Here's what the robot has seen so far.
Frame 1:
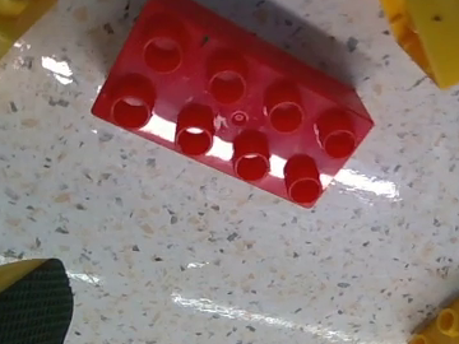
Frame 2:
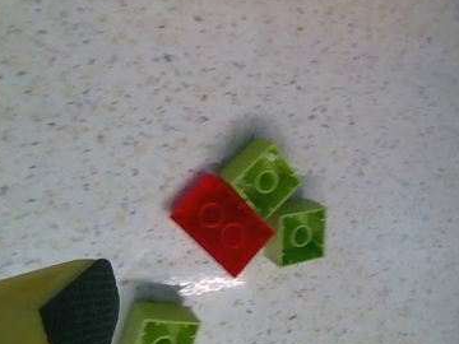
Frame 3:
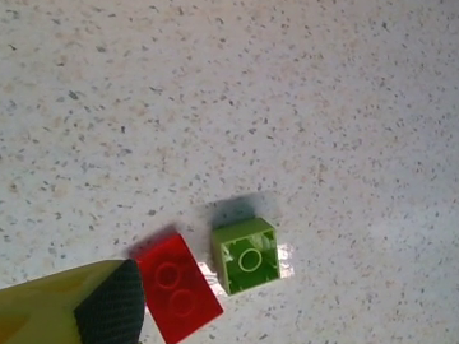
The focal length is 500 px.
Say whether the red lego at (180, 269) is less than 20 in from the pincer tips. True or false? true
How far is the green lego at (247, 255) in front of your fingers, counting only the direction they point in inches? 5.4
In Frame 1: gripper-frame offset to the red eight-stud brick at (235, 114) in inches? left by 0.7, up by 0.6 and forward by 1.6
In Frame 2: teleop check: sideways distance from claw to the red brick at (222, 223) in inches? left by 1.7
